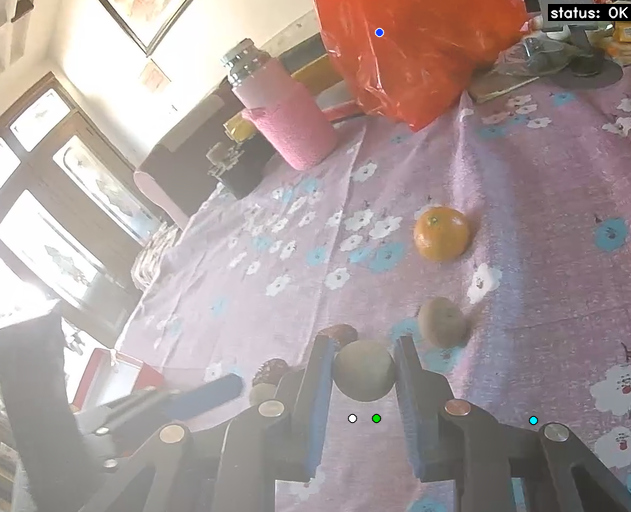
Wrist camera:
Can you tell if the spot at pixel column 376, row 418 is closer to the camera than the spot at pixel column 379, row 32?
Yes.
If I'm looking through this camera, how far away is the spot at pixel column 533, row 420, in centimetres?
10.4
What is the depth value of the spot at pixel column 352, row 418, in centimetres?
16.4
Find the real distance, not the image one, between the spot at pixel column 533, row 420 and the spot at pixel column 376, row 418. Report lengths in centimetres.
8.0
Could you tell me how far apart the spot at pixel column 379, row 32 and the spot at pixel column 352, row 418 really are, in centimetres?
32.1
